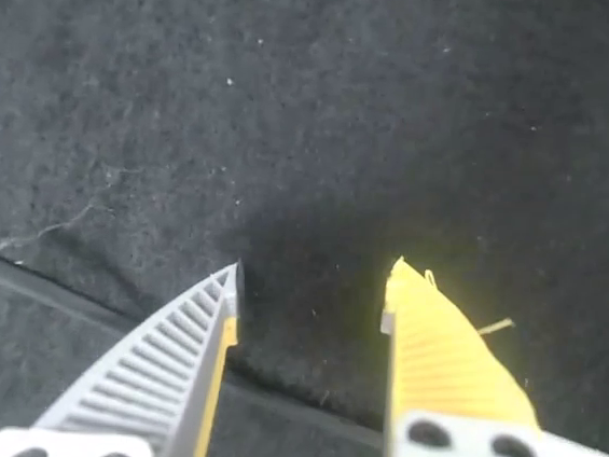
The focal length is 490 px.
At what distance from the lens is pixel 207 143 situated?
5.06 inches

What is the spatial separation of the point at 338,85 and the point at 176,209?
0.055 metres

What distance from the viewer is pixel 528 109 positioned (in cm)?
13.1

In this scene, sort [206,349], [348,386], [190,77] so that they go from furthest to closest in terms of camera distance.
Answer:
[348,386] > [190,77] > [206,349]

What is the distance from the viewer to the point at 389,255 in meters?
0.139

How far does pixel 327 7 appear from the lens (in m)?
0.122

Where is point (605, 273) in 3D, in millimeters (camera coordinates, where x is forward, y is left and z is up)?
(143, -86, -13)

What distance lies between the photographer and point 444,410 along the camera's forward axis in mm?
81

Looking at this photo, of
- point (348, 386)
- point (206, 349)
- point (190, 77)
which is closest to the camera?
point (206, 349)

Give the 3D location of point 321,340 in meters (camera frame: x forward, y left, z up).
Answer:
(0.143, -0.005, -0.032)

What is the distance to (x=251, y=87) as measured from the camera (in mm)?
126

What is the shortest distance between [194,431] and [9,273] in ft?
0.261

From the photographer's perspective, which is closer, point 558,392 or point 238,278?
point 238,278

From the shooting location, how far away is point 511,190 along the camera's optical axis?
5.35 inches

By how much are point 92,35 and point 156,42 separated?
1.6cm

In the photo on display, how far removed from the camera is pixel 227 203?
5.22 inches

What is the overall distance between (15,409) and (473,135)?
15.1 centimetres

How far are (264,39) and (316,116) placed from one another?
24mm

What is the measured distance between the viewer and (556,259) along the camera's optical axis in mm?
141

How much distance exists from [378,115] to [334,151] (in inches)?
0.58

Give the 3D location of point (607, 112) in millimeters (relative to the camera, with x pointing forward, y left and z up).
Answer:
(132, -81, 31)

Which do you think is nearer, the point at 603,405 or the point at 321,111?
the point at 321,111
